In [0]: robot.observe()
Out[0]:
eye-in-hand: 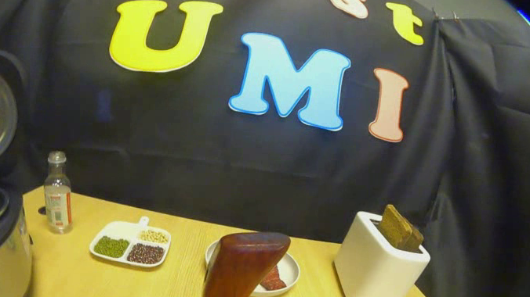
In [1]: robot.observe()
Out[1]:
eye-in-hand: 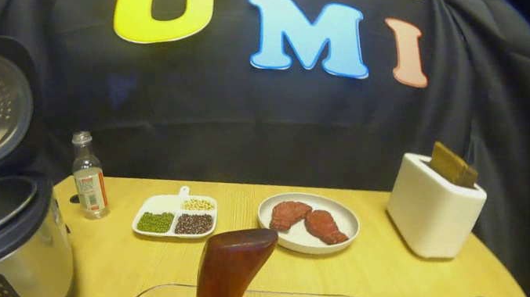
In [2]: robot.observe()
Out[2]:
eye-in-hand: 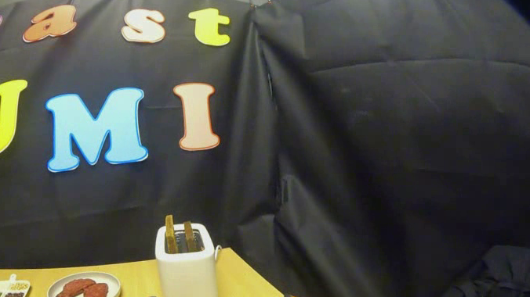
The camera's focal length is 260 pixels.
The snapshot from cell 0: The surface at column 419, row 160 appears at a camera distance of 0.885 m.
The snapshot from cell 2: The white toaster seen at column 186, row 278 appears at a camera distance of 0.406 m.
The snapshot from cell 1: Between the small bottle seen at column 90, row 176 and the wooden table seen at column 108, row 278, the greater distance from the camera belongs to the small bottle.
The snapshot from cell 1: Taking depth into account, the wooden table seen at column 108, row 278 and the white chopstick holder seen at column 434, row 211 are 0.556 m apart.
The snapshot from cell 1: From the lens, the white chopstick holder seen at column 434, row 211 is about 0.371 m away.
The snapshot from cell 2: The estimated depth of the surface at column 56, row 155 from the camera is 0.648 m.
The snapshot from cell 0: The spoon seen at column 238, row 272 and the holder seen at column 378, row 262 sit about 0.405 m from each other.
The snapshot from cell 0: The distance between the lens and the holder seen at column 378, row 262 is 0.382 m.
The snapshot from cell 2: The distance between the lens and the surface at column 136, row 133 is 0.822 m.
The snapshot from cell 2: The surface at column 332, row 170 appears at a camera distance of 0.883 m.
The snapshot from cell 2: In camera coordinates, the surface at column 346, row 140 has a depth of 0.845 m.
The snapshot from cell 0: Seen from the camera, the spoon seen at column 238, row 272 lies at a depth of 0.087 m.
